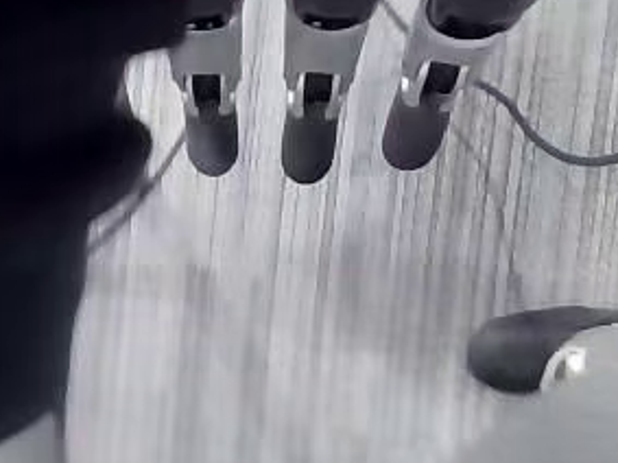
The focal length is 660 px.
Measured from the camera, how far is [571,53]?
0.637 m

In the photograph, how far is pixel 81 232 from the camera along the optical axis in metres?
0.066

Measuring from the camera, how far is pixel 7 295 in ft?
0.202

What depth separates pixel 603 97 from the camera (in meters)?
0.621

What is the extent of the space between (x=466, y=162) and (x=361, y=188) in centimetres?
9.5

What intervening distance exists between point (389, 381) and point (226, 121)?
49.4 cm

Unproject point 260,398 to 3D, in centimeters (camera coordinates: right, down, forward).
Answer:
(-4.8, 16.7, 64.9)

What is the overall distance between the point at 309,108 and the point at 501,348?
1.493 ft

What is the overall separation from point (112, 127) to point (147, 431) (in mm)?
670

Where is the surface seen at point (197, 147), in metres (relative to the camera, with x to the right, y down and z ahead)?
(-0.028, -0.021, 0.165)

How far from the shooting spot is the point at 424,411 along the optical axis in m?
0.601

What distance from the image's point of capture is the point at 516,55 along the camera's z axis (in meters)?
0.647

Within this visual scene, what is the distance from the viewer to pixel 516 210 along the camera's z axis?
60.9 centimetres

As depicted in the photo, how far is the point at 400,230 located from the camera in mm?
636

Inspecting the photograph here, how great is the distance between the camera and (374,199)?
648 millimetres

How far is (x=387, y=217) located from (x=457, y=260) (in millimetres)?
75

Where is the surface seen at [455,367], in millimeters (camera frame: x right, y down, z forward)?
(128, 122, 603)

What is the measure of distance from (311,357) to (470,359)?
0.144m
